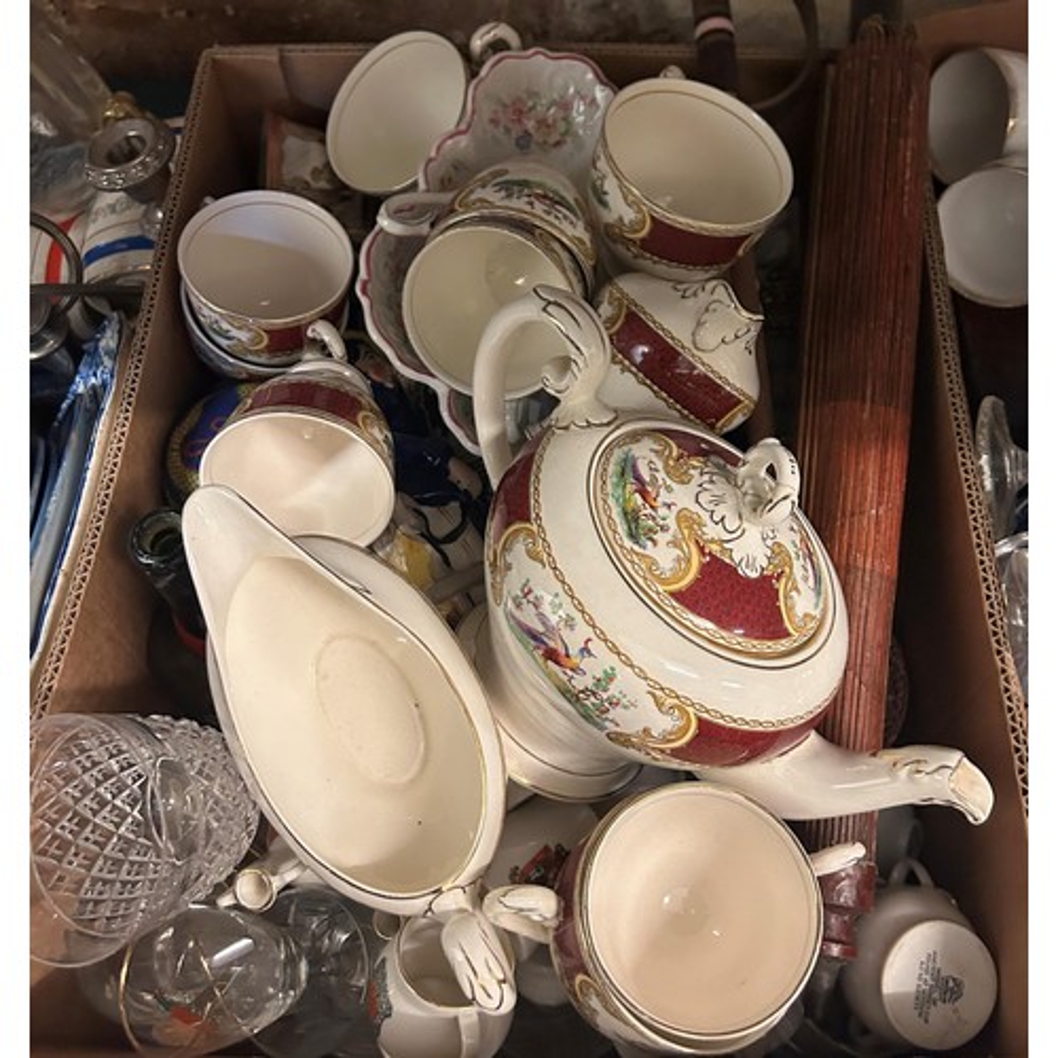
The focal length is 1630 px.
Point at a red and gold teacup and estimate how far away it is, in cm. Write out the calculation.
Location: (684, 178)
Opposite edges: (612, 271), (737, 100)
Apparent size = sqrt((737 - 612)^2 + (271 - 100)^2) = 212 px
Physical size ≈ 8.6 cm
Depth = focal length * physical size / apparent size = 1630 * 8.6 / 212 = 66.1 cm
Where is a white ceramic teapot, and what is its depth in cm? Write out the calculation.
Location: (663, 602)
Opposite edges: (477, 360), (836, 813)
Apparent size = sqrt((836 - 477)^2 + (813 - 360)^2) = 578 px
Physical size ≈ 19.1 cm
Depth = focal length * physical size / apparent size = 1630 * 19.1 / 578 = 53.9 cm
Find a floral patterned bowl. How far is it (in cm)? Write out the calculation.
Location: (523, 119)
Opposite edges: (420, 172), (606, 79)
Apparent size = sqrt((606 - 420)^2 + (172 - 79)^2) = 208 px
Physical size ≈ 9.2 cm
Depth = focal length * physical size / apparent size = 1630 * 9.2 / 208 = 72.1 cm
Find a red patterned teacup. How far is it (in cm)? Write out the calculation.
Location: (309, 449)
Opposite edges: (278, 375), (352, 542)
Apparent size = sqrt((352 - 278)^2 + (542 - 375)^2) = 183 px
Physical size ≈ 7.3 cm
Depth = focal length * physical size / apparent size = 1630 * 7.3 / 183 = 65.0 cm
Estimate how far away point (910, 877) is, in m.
0.666
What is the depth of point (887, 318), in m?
0.663
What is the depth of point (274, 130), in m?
0.769
